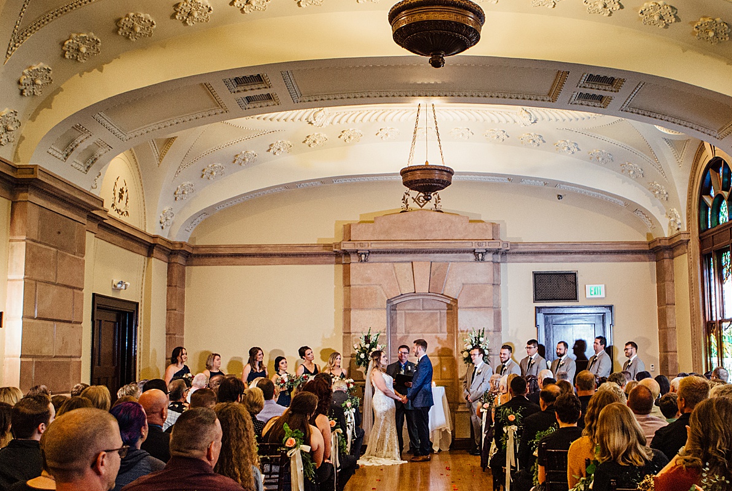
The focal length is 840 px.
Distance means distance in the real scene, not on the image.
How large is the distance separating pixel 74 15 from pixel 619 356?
10604 mm

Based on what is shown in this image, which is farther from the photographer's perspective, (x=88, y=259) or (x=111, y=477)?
(x=88, y=259)

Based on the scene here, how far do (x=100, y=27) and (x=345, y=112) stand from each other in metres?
4.97

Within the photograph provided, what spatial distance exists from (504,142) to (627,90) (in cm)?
462

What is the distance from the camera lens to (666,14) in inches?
298

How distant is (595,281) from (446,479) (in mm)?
6330

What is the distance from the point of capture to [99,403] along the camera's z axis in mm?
4748

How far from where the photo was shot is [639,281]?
14.6 meters

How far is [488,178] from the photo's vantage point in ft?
46.4

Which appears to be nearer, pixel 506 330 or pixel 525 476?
pixel 525 476

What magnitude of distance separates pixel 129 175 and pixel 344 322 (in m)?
4.62

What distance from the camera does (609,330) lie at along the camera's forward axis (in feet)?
47.7

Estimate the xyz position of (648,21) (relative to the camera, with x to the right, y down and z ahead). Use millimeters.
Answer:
(2649, -2099, 7736)

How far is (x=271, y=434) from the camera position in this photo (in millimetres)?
5516

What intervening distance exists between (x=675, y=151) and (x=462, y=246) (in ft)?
13.0

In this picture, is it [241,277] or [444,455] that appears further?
[241,277]

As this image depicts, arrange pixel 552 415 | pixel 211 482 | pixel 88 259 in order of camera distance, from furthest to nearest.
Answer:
1. pixel 88 259
2. pixel 552 415
3. pixel 211 482

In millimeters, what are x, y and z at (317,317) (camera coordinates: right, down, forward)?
(-850, 1248, 14792)

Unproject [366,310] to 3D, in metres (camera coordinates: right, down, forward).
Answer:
(0.01, 1.11, 14.51)

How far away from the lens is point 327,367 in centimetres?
1334

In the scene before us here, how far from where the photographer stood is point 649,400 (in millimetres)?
5157

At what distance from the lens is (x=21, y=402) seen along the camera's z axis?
392 cm

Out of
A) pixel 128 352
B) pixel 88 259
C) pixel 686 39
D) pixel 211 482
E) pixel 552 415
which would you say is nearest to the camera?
pixel 211 482
